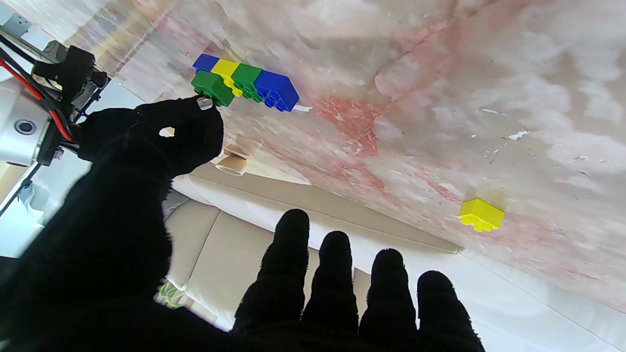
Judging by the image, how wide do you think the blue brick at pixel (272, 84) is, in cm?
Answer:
~4.3 centimeters
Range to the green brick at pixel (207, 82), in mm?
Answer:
~284 millimeters
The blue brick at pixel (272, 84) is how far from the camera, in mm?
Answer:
~250 millimeters
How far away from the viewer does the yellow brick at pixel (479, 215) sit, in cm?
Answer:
~27.5 centimeters
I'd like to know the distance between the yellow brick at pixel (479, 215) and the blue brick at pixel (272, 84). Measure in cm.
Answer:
~24.5 centimeters
